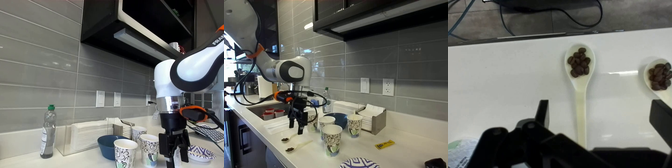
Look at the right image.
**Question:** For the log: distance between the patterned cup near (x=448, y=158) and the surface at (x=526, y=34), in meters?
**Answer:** 0.946 meters

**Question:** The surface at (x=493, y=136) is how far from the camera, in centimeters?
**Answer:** 10.5 centimeters

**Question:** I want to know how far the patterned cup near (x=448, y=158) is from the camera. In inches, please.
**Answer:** 7.7 inches

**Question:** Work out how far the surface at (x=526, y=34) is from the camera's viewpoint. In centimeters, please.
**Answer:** 107.1 centimeters

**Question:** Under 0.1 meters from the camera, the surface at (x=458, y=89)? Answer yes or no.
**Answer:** No

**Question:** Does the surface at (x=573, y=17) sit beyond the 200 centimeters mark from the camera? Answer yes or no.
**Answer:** No

